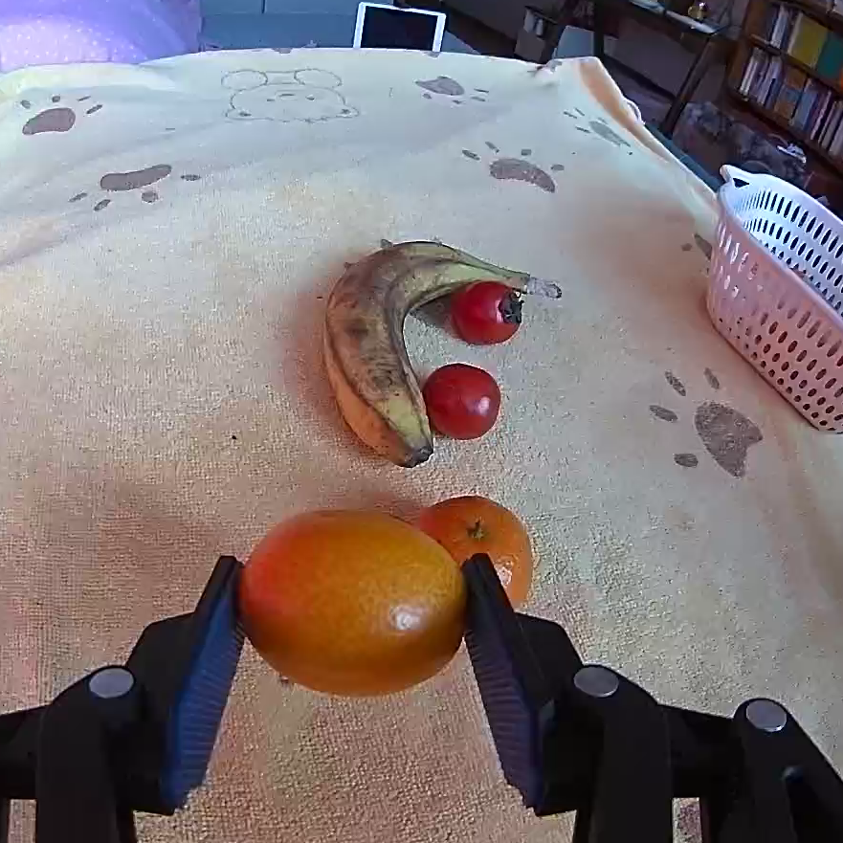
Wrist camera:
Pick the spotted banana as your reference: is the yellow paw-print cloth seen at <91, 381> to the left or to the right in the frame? left
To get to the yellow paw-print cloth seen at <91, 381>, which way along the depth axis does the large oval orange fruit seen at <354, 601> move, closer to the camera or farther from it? farther
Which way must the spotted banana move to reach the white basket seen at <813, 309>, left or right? right
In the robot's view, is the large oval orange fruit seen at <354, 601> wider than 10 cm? no
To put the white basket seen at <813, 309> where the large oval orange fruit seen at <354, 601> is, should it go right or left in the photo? left
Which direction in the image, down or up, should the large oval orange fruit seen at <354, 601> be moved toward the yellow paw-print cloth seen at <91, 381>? up
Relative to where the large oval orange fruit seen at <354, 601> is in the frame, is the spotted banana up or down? up
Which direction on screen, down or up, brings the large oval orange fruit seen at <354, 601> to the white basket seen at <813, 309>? up
